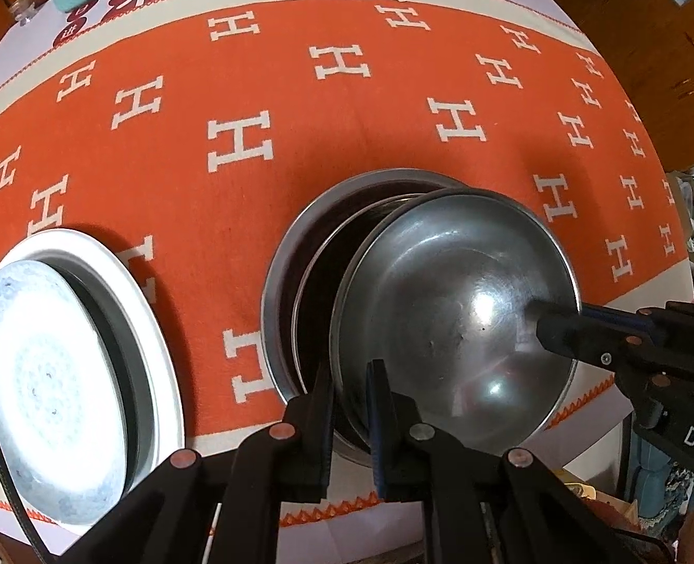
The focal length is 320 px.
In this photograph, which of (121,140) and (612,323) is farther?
(121,140)

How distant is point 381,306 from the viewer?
125 mm

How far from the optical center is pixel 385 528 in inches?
6.78

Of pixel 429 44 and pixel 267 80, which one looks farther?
pixel 429 44

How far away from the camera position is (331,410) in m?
0.09

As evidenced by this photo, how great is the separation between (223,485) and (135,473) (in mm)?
141

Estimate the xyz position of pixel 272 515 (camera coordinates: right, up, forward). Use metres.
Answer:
(-0.015, -0.047, 0.051)

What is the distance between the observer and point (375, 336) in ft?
0.41

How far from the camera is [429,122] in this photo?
22.6cm

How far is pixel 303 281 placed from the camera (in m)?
0.14

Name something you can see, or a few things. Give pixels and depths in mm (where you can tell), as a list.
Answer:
- wooden cabinet [660,41]
- orange H-patterned cloth [295,119]: 209 mm
- white dish [146,314]: 154 mm
- white patterned plate [52,374]
- steel bowl [457,312]: 134 mm

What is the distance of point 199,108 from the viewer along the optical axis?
0.652 feet

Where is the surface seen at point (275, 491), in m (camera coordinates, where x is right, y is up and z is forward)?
(-0.016, -0.047, 0.059)

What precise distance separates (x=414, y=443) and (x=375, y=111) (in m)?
0.23

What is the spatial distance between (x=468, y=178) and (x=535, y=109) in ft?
0.49

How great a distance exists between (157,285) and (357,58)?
0.787 feet

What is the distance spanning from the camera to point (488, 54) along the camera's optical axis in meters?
0.26

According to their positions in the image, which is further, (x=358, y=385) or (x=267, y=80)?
(x=267, y=80)
